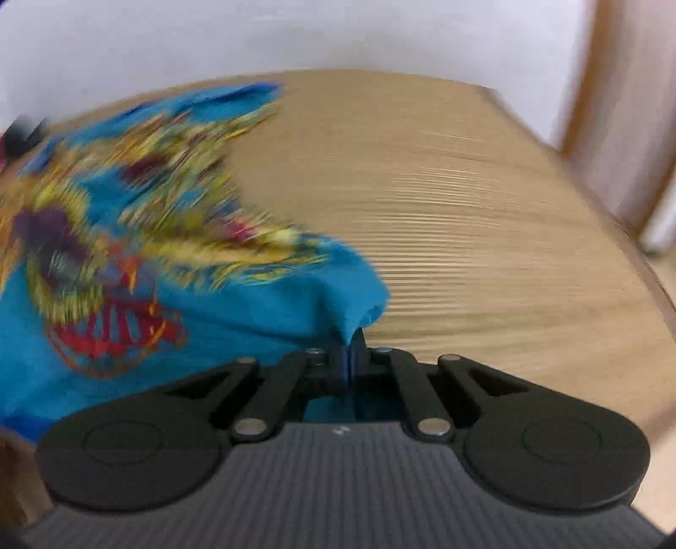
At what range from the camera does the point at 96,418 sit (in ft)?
0.171

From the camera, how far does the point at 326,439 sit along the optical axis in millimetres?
57

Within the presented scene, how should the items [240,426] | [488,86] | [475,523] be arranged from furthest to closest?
[488,86], [240,426], [475,523]

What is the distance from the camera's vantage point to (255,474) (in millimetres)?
47

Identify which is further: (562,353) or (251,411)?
(562,353)

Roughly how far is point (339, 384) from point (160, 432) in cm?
5.8

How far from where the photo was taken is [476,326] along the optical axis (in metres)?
0.213

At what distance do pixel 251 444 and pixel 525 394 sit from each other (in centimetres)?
6.5

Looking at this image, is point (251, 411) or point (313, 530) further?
point (251, 411)

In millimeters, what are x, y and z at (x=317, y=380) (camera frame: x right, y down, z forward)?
(-9, 28, 96)

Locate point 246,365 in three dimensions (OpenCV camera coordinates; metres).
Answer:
(-0.030, 0.022, 0.091)

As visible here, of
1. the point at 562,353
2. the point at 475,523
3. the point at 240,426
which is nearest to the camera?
the point at 475,523

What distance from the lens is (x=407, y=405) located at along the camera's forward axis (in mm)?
69

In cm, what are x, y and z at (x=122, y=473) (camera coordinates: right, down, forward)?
(-4.1, 3.4, 4.0)

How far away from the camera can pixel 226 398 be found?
0.233 ft

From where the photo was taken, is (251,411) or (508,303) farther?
(508,303)

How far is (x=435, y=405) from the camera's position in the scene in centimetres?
6.9

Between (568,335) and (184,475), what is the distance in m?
0.263

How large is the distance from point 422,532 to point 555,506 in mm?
24

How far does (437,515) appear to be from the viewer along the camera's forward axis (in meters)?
0.038

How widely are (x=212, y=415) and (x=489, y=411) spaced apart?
63 mm

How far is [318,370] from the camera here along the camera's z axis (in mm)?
101
